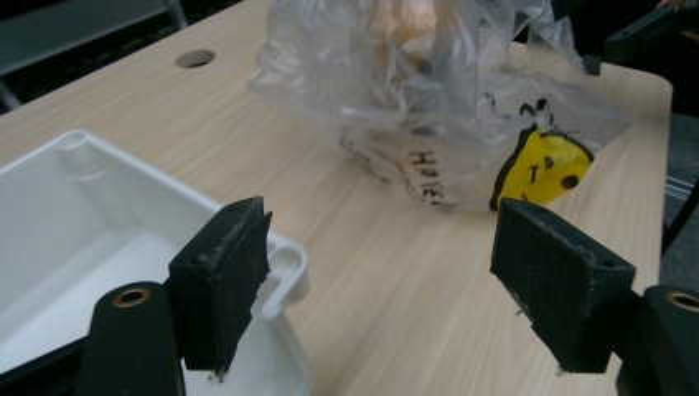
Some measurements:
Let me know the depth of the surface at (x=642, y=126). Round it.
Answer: Approx. 35 cm.
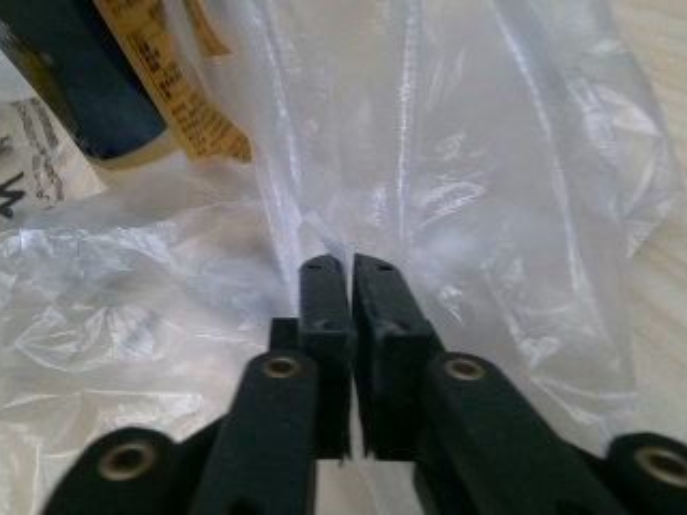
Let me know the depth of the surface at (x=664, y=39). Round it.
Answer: Approx. 16 cm.
